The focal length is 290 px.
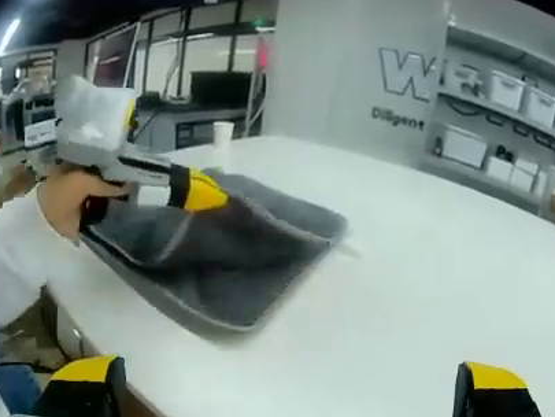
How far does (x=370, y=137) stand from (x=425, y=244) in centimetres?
246.7

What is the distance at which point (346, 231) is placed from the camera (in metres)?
0.474

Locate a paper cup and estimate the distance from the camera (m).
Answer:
(222, 135), 0.957 m

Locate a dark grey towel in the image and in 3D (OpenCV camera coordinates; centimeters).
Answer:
[239,261], at (-4.7, 6.4, 35.0)

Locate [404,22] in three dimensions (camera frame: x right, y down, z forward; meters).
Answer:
(1.216, -1.834, 2.201)

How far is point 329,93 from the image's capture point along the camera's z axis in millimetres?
2723

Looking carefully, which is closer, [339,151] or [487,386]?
[487,386]

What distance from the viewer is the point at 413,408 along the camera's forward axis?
18.1 centimetres

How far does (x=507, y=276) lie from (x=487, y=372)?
0.473m

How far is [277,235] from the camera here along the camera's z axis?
41.5cm

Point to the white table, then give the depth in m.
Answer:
[472, 290], 0.351 m

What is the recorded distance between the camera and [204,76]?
12.082 ft

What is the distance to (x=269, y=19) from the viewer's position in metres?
3.229

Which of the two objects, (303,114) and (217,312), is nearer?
(217,312)

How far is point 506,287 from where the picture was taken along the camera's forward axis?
362mm

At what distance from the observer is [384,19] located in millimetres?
2274

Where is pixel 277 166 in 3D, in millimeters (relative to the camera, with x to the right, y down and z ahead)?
(0, -118, 815)

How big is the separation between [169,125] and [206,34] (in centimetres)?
246.1

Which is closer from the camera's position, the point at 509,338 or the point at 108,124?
the point at 108,124

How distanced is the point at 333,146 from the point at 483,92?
1.593 meters
